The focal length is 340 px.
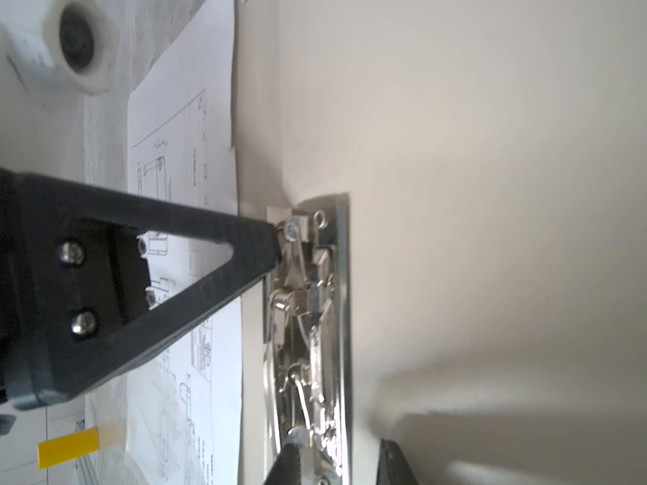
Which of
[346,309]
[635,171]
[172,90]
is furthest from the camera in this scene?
[172,90]

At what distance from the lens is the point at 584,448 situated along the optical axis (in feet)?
0.21

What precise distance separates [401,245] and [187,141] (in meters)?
0.17

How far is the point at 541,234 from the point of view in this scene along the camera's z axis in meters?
0.07

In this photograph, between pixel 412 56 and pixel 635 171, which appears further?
pixel 412 56

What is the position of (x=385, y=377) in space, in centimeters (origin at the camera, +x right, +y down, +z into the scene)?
(2.0, 3.9, 10.2)

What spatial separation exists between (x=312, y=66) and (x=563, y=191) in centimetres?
9.2

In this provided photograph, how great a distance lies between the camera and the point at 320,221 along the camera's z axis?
4.71 inches

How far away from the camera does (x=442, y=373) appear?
8.8 cm

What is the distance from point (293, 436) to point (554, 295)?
104mm

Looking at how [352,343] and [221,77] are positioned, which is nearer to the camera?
[352,343]

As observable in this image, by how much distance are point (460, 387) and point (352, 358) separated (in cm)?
3.9

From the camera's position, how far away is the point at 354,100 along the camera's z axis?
0.11 m

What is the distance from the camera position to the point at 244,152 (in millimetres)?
163

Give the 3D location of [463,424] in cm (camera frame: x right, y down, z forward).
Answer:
(3.6, 4.4, 8.3)

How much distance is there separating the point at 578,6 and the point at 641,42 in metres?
0.01

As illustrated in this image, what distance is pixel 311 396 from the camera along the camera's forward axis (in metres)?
0.12

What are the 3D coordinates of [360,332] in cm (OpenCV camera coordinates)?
(1.2, 2.8, 11.0)

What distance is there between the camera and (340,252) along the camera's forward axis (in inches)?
4.43

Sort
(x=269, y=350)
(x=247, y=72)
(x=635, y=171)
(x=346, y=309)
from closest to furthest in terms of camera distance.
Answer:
(x=635, y=171) → (x=346, y=309) → (x=269, y=350) → (x=247, y=72)

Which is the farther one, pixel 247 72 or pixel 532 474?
pixel 247 72

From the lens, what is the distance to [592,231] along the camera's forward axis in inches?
2.45
